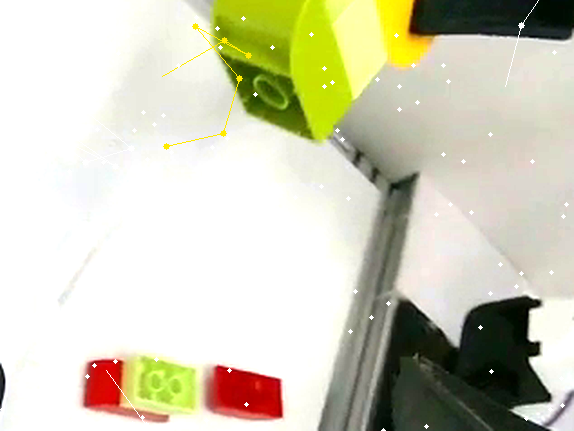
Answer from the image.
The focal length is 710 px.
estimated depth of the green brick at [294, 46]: 20.2 centimetres.
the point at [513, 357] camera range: 56.6 centimetres.
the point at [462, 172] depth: 85.8 centimetres.
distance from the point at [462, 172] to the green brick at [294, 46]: 68.6 centimetres.
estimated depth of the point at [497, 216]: 89.1 centimetres.
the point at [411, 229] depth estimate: 80.2 centimetres.
